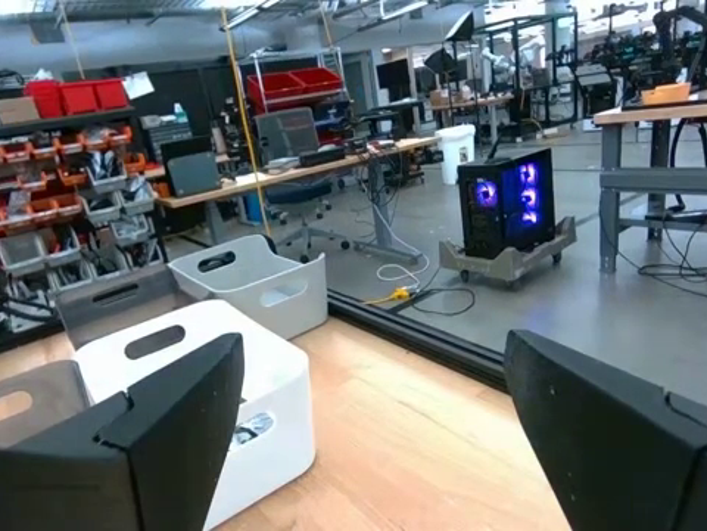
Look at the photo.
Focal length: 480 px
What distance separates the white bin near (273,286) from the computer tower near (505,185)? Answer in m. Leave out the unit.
2.225
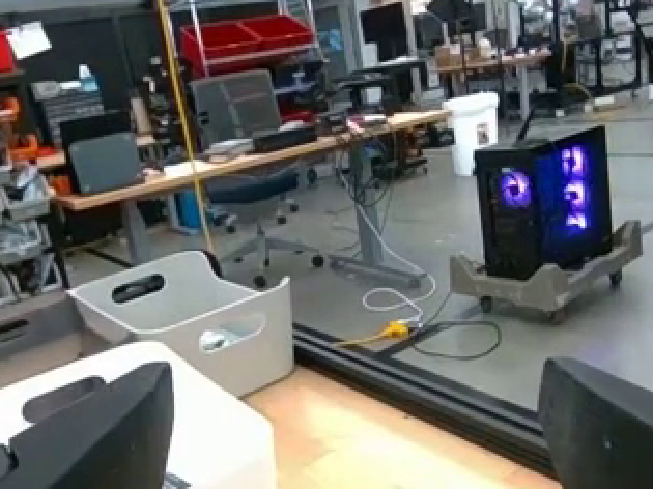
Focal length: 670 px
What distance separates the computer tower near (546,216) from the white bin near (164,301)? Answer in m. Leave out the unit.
2.119
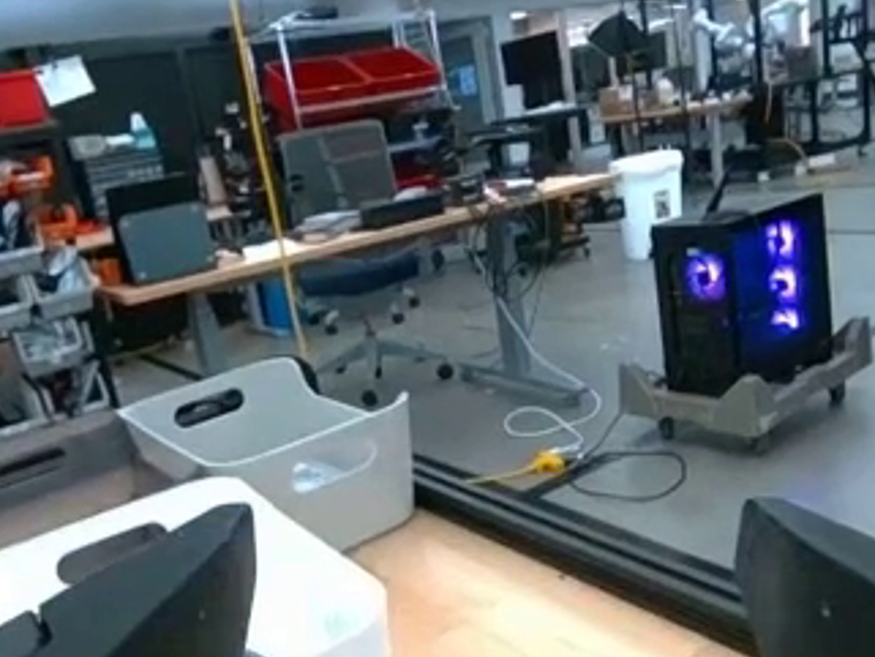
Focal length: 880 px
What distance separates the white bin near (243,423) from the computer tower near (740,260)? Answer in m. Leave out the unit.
2.110
